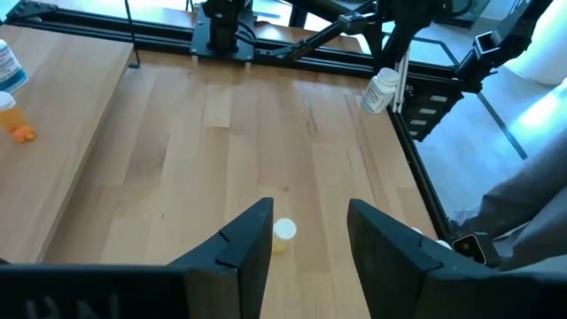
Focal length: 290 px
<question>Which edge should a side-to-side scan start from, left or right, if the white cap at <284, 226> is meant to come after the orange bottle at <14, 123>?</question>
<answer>left</answer>
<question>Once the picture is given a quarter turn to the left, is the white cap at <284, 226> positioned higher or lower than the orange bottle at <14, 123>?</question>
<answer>higher</answer>
